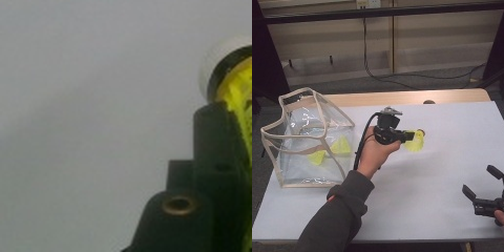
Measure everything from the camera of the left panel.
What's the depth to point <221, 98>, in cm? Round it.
about 13 cm

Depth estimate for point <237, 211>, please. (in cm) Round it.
about 8 cm

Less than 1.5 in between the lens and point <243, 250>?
no

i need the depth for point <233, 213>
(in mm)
about 77 mm

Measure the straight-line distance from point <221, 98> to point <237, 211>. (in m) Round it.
about 0.05 m

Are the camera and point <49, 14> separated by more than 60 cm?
no

